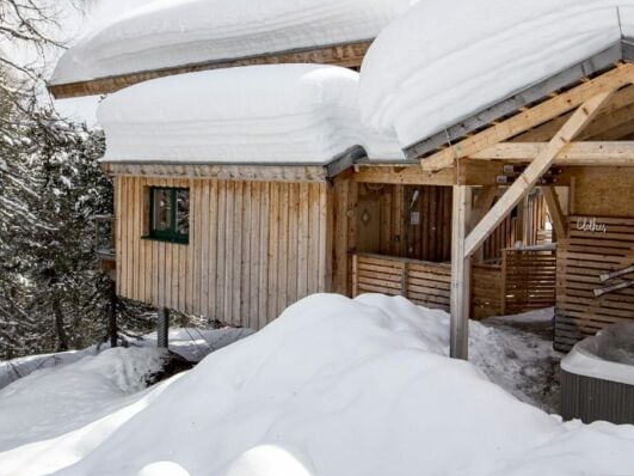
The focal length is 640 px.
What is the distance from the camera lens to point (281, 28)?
10588 millimetres

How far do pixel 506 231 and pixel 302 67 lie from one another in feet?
13.9

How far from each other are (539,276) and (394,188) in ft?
9.02

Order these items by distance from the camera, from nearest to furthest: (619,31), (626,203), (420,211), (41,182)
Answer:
(619,31), (626,203), (420,211), (41,182)

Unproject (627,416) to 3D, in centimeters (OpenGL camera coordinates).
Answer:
(268, -152, -535)

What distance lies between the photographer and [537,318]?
9.85 meters

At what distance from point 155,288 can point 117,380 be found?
177 centimetres

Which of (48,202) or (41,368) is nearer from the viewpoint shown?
(41,368)

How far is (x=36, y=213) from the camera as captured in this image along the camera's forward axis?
1850cm

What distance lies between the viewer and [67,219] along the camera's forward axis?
1884 cm

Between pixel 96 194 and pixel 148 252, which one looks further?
pixel 96 194

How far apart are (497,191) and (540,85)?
4.36 meters

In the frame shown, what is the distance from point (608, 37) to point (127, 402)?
6630 millimetres

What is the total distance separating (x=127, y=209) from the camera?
1281 centimetres

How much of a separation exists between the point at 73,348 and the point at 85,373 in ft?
36.8

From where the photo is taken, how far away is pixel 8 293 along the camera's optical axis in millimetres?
17846

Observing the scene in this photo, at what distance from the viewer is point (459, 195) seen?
5670 mm

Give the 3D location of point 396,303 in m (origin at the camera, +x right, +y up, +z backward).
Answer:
(0.97, -0.74, -7.48)

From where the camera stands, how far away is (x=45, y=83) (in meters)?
13.4

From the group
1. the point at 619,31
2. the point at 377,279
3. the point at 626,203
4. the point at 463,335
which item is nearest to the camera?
the point at 619,31

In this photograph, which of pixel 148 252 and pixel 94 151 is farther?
pixel 94 151

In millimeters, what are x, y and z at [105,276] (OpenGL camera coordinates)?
(-5958, -1023, -19457)

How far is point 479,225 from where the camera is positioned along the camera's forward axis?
555 cm
